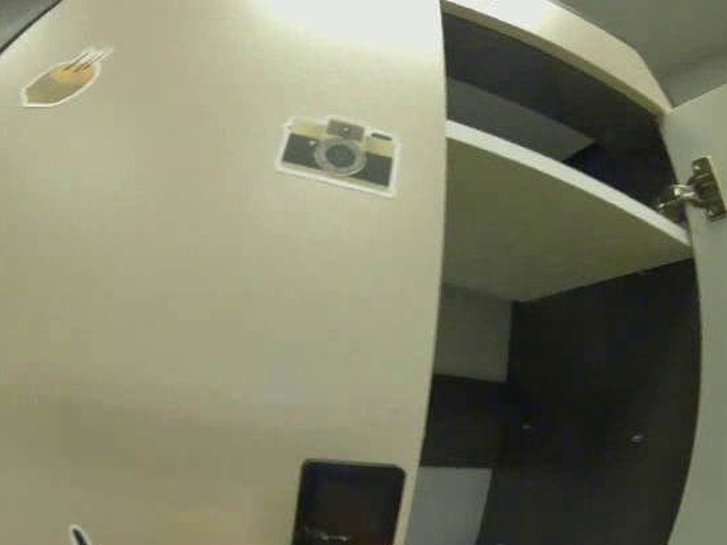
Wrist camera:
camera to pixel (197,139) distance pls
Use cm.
16.1
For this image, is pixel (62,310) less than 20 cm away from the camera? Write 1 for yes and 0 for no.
1
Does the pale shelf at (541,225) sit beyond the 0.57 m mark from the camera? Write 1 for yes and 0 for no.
0
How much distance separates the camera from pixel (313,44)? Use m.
0.203
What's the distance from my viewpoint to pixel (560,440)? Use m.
0.377
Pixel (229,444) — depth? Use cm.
12.8
